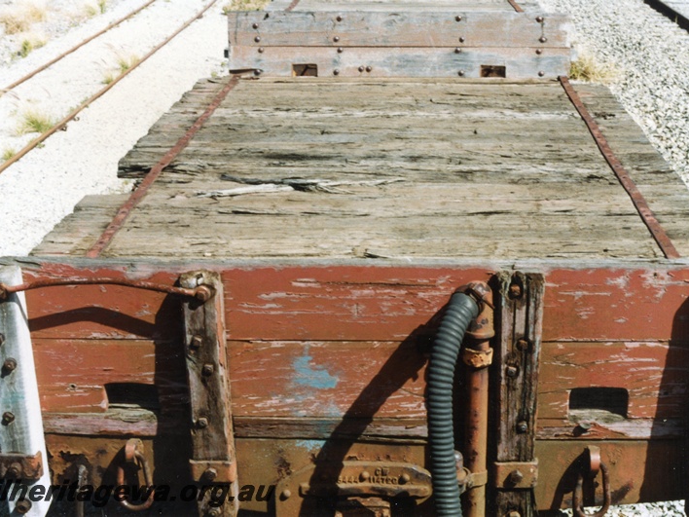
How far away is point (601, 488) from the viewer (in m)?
2.71

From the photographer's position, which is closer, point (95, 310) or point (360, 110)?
point (95, 310)

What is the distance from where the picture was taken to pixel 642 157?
3403mm

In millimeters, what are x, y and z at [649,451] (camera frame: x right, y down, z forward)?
(979, 618, 2668)

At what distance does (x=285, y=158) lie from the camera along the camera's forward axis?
3.52 meters

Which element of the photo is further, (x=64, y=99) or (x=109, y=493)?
(x=64, y=99)

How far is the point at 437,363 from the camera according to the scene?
2382mm

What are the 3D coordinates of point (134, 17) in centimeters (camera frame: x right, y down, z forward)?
(-433, -499, 1714)

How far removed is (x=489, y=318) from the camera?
8.16ft

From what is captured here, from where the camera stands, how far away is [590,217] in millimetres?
2903

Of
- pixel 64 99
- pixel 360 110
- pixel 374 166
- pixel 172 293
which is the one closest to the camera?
pixel 172 293

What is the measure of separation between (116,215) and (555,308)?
5.15ft

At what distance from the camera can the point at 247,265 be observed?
2.51m

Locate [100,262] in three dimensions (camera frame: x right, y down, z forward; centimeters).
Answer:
(-74, 1, 251)

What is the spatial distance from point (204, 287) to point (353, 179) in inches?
40.8

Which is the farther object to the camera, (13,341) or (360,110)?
(360,110)

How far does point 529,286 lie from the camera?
7.95 ft

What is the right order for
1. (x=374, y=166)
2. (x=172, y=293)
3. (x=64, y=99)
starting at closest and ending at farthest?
(x=172, y=293) → (x=374, y=166) → (x=64, y=99)

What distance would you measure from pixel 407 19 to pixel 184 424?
355 cm

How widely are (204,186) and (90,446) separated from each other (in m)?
1.07

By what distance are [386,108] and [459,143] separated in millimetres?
652

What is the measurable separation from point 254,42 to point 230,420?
346cm

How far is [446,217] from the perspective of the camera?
295 cm
